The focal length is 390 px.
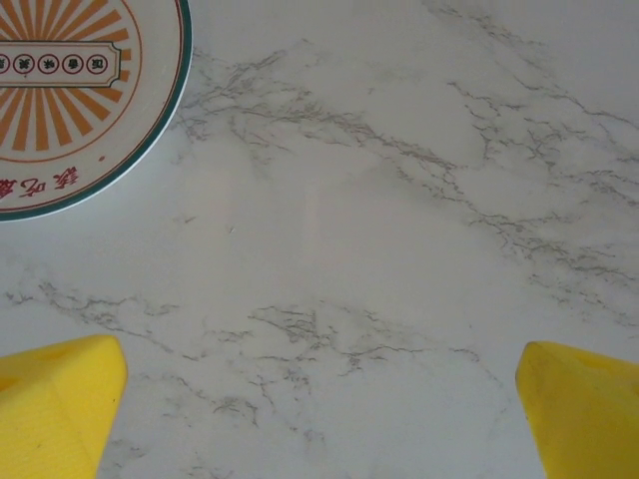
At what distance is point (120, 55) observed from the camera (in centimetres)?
23.5

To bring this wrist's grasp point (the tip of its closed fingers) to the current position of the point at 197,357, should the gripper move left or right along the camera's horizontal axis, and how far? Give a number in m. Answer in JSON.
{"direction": "left", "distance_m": 0.069}

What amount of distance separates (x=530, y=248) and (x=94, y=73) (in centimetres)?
28.1

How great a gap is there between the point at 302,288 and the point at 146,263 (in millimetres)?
91

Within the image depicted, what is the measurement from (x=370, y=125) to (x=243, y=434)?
0.192 metres

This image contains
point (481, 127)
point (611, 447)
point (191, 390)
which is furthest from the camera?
point (481, 127)

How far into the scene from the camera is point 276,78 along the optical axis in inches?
9.36

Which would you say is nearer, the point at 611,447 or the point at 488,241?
the point at 611,447

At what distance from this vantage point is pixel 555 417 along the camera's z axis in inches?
3.18

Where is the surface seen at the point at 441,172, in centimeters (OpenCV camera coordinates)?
(7.4, -3.9, 23.4)

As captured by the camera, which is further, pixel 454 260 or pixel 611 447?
pixel 454 260

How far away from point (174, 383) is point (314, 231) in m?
0.116

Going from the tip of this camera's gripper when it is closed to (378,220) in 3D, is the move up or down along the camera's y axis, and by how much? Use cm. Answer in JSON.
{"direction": "up", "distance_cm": 4.0}

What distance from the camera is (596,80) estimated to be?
0.796 ft

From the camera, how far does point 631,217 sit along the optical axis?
0.233 metres

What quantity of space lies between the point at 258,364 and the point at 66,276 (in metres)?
0.121

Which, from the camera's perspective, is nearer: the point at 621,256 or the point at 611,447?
the point at 611,447

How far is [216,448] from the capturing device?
0.698ft

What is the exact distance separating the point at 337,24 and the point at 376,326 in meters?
0.186

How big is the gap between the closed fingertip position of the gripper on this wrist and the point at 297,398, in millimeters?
136

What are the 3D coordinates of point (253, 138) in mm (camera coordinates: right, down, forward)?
(-39, -59, 233)

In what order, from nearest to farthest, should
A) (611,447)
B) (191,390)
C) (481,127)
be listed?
(611,447) → (191,390) → (481,127)

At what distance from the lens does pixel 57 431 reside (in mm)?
73

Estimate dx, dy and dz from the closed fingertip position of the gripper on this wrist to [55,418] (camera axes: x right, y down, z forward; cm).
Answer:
(-5.0, 0.4, -2.3)

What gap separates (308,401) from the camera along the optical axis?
217 millimetres

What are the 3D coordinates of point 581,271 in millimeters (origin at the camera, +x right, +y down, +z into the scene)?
(156, 20, 229)

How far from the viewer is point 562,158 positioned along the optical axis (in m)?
0.236
